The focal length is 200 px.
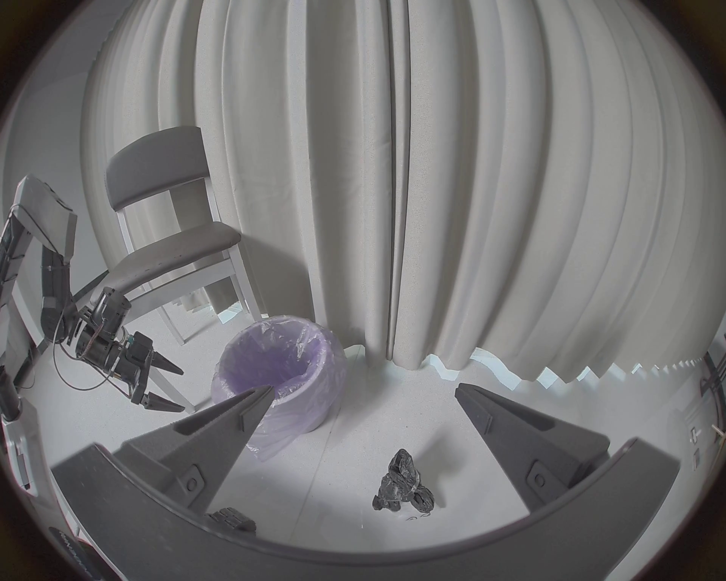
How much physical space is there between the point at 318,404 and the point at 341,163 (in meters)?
0.484

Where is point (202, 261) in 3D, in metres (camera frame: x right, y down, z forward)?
(-0.349, -0.066, 0.353)

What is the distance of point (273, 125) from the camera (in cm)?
35.4

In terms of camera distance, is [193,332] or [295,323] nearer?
[295,323]

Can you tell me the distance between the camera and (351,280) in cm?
51.7

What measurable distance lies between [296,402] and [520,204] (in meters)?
0.536

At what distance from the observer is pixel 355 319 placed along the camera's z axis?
23.12 inches

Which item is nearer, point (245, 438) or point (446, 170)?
point (245, 438)

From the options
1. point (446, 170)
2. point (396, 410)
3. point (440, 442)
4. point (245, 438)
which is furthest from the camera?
point (396, 410)

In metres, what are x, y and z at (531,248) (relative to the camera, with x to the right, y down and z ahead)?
(0.413, -0.105, 0.380)

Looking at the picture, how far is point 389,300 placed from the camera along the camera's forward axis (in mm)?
454

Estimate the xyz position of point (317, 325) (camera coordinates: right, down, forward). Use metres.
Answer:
(-0.100, 0.075, 0.425)

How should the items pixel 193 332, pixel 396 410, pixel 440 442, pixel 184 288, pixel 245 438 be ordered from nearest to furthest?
pixel 245 438, pixel 184 288, pixel 440 442, pixel 396 410, pixel 193 332

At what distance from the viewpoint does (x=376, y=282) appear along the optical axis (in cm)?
42.0

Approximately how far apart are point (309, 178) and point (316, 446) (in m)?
0.612

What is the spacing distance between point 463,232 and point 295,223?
0.425 meters

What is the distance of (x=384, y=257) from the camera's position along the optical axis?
1.270ft

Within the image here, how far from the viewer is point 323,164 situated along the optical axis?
1.134ft

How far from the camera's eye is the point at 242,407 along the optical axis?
62 millimetres

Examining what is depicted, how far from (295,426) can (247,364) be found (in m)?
0.193

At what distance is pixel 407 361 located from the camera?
21.36 inches

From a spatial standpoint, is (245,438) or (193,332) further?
(193,332)

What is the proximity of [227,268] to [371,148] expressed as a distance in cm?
39.5
